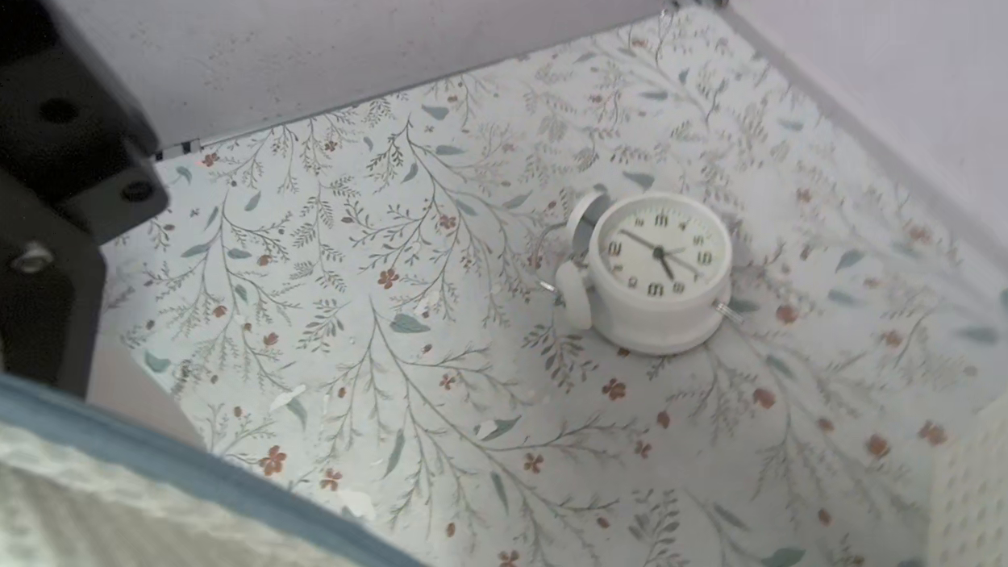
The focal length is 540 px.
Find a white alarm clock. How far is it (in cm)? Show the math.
Location: (651, 243)
Endpoints: (641, 352), (646, 193)
Span in pixels = √((646 − 641)² + (352 − 193)²) = 159 px
Physical span ≈ 11.9 cm
Distance = focal length × physical span ÷ span in pixels = 540 × 11.9 ÷ 159 = 40.4 cm
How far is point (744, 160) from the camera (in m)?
0.52
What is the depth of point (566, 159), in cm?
53.1
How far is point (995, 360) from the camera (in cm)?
39.4
